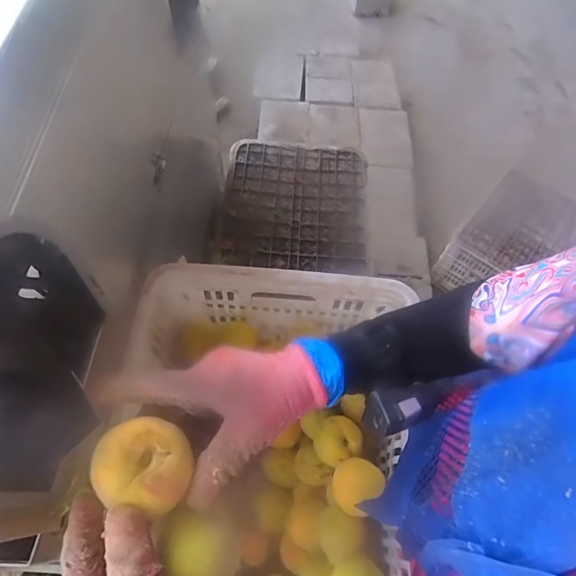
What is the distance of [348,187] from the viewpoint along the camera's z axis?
1.05 metres

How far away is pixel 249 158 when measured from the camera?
1.04 metres

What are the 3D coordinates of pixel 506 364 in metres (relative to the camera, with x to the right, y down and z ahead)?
(0.191, 0.067, 0.357)

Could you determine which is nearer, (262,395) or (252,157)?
(262,395)

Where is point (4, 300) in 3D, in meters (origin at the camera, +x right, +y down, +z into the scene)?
(-0.295, 0.013, 0.439)

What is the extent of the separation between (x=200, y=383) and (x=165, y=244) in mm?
611

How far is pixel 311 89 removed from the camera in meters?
2.24

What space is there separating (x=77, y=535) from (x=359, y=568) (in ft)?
1.18

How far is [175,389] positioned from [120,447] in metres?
0.05

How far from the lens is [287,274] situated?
0.56 metres

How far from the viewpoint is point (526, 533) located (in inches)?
7.59

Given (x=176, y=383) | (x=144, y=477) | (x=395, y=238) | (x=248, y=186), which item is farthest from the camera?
(x=395, y=238)

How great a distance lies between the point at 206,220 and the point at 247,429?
0.70 metres

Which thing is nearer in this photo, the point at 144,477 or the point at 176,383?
the point at 144,477

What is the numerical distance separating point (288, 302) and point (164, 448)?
0.35m

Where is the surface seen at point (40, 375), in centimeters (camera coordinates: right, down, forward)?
(-26.2, 9.3, 44.2)

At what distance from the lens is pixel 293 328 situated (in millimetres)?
657

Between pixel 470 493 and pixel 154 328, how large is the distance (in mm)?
414

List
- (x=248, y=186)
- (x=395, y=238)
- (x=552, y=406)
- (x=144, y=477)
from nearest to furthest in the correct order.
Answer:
1. (x=552, y=406)
2. (x=144, y=477)
3. (x=248, y=186)
4. (x=395, y=238)

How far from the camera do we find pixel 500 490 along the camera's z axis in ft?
0.70

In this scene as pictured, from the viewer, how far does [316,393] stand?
1.033ft

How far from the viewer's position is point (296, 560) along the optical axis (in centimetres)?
56.9

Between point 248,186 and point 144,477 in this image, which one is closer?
point 144,477
